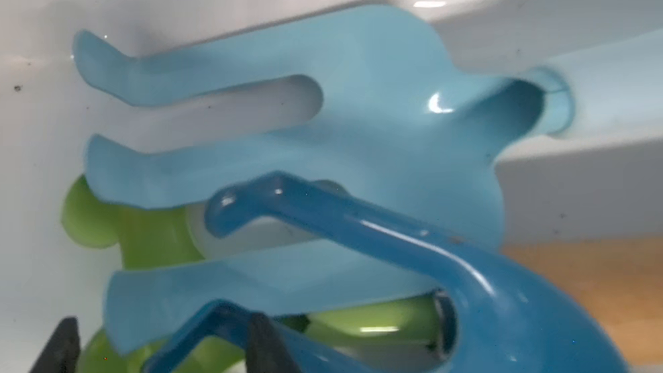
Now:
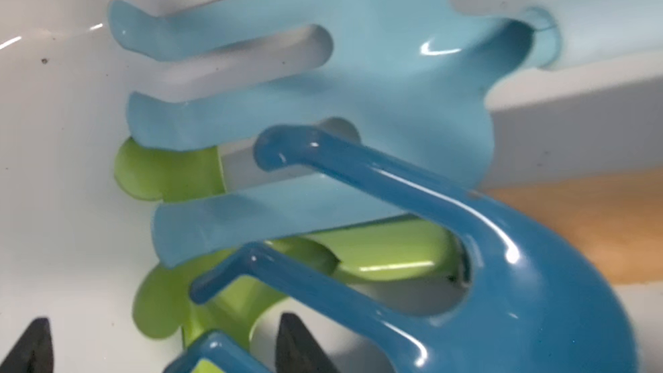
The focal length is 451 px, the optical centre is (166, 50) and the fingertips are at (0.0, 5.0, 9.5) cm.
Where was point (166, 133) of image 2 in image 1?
[133, 187]
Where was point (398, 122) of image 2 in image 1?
[394, 186]
